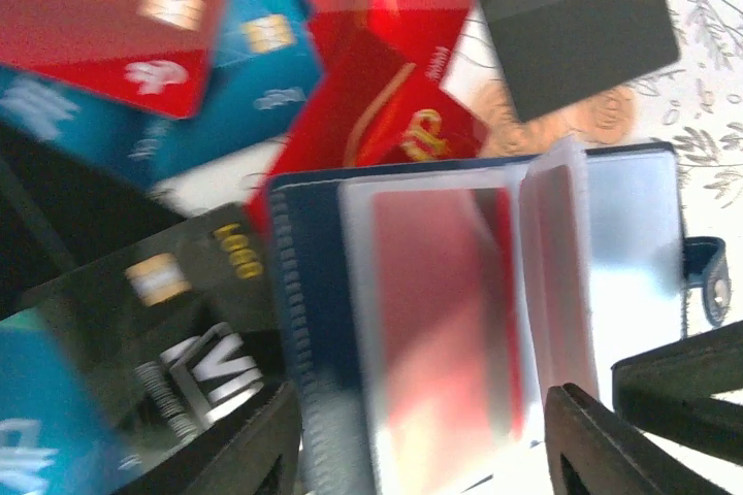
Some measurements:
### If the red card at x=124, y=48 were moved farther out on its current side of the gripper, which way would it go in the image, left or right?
Left

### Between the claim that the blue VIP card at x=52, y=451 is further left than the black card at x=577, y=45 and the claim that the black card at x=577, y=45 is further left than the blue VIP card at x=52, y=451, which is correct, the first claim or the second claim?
The first claim

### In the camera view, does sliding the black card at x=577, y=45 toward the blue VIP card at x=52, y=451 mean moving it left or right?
Left

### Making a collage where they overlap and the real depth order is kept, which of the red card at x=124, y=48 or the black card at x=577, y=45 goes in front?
The red card

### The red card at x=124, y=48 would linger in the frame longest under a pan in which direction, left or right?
Left

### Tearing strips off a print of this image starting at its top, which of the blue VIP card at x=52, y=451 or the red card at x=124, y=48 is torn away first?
The red card

